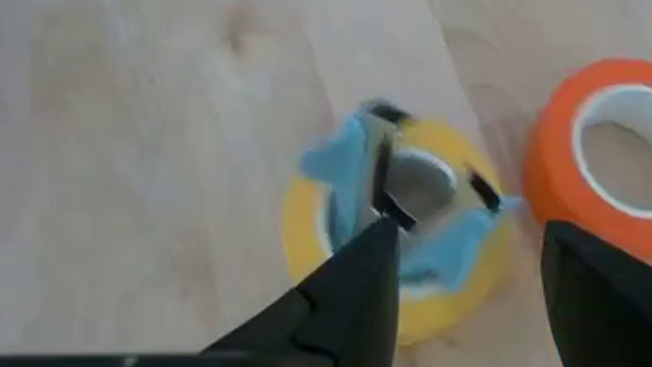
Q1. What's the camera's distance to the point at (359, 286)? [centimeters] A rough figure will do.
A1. 8

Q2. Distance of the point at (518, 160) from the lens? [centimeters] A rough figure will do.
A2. 18

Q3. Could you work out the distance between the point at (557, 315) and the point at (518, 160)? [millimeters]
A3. 94

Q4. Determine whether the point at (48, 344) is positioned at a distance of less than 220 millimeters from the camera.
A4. Yep.

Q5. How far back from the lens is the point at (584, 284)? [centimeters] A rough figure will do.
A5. 8

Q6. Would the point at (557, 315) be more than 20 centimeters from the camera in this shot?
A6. Nope.

